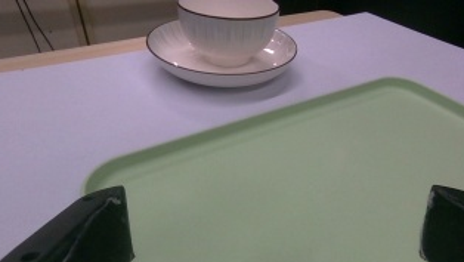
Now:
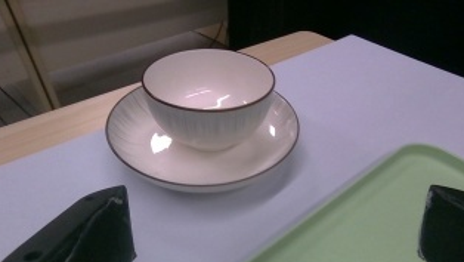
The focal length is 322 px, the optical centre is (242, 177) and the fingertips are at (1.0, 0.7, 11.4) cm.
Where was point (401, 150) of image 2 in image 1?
[381, 79]
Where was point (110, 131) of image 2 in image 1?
[149, 43]
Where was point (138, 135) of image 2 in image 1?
[169, 52]
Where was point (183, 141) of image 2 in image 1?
[204, 51]
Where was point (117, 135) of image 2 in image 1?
[155, 47]
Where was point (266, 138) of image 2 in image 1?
[267, 58]
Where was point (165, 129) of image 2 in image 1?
[190, 37]
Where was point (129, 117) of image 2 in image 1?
[164, 40]
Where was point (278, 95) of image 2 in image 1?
[282, 33]
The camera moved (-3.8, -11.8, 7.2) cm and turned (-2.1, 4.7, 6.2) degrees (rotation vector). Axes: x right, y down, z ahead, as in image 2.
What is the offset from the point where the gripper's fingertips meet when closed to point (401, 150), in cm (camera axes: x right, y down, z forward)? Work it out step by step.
In image 1: (381, 79)
Lens distortion: small
With the camera's turn undone = (381, 79) rotated by (2.1, -4.7, -6.2) degrees = (341, 56)
Parallax in y = 56 - 150 = -94 px
Pixels from centre = 56 - 177 = -121 px
Depth = (focal length · move down - pixels from centre · move ahead) / parallax = (322 · (-11.8) - (-121) · 7.2) / (-94) = (-3799.6 - (-871.2)) / (-94) = -2928.4 / (-94) = 31.2 cm
Right of the camera = (x - centre x) · depth / focal length = (401 - 242) · 31.2 / 322 = 15.4 cm
Down from the camera = (y - centre y) · depth / focal length = (150 - 177) · 31.2 / 322 = -2.6 cm
Offset = (right, down, depth) - fingertips = (15.4, -2.6, 31.2) - (1.0, 0.7, 11.4) = (14.4, -3.3, 19.8) cm
Would the fingertips close on that exact spot? no
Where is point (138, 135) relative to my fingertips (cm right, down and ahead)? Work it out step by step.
In image 1: (169, 52)
Lens distortion: small
With the camera's turn undone = (169, 52) rotated by (2.1, -4.7, -6.2) degrees = (125, 45)
Parallax in y = 45 - 135 = -90 px
Pixels from centre = 45 - 177 = -132 px
Depth = (focal length · move down - pixels from centre · move ahead) / parallax = (322 · (-11.8) - (-132) · 7.2) / (-90) = (-3799.6 - (-950.4)) / (-90) = -2849.2 / (-90) = 31.7 cm
Right of the camera = (x - centre x) · depth / focal length = (138 - 242) · 31.7 / 322 = -10.2 cm
Down from the camera = (y - centre y) · depth / focal length = (135 - 177) · 31.7 / 322 = -4.1 cm
Offset = (right, down, depth) - fingertips = (-10.2, -4.1, 31.7) - (1.0, 0.7, 11.4) = (-11.2, -4.8, 20.3) cm
Would the fingertips close on that exact spot? no
